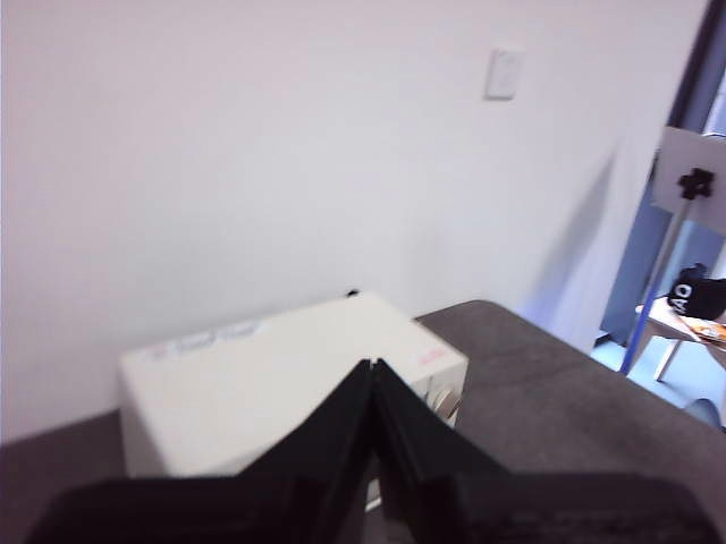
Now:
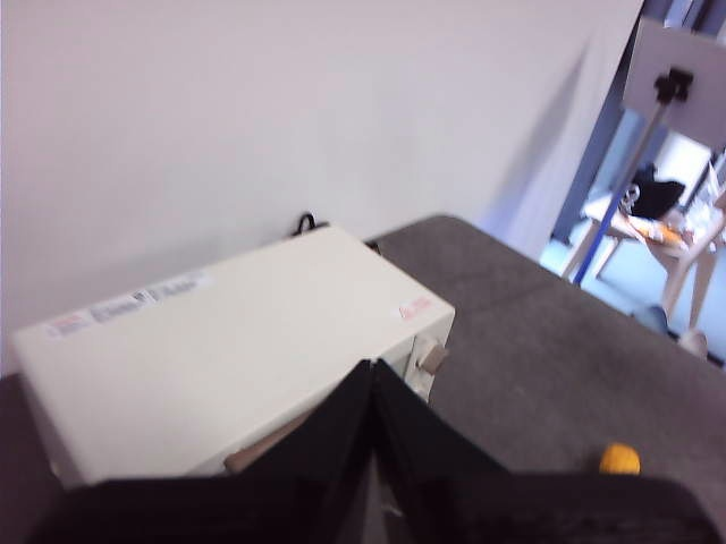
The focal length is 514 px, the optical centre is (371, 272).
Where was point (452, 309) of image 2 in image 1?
[464, 360]
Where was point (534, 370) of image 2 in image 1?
[559, 439]
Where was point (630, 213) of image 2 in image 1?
[684, 313]
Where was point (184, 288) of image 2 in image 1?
[246, 332]
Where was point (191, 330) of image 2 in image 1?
[249, 361]
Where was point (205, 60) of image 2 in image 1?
[278, 165]
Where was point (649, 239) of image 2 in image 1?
[703, 336]
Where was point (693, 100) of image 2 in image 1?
[717, 196]
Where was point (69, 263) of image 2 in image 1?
[161, 318]
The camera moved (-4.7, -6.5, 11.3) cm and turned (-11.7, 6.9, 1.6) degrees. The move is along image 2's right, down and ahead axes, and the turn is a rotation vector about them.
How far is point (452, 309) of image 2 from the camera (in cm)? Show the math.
Same point in image 1: (464, 360)
Lens distortion: small
Corrected for the turn = (464, 360) rotated by (11.7, -6.9, -1.6) degrees = (401, 252)
Parallax in y = 252 − 309 = -57 px
Pixels from centre = 252 − 272 = -20 px
Depth = (focal length × move down − pixels from centre × move ahead) / parallax = (514 × (-6.5) − (-20) × 11.3) / (-57) = (-3341 − (-226)) / (-57) = -3115 / (-57) = 54.6 cm
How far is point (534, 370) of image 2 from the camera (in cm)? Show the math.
Same point in image 1: (559, 439)
Lens distortion: small
Corrected for the turn = (559, 439) rotated by (11.7, -6.9, -1.6) degrees = (488, 321)
Parallax in y = 321 − 370 = -49 px
Pixels from centre = 321 − 272 = 49 px
Depth = (focal length × move down − pixels from centre × move ahead) / parallax = (514 × (-6.5) − 49 × 11.3) / (-49) = (-3341 − 553.7) / (-49) = -3894.7 / (-49) = 79.5 cm
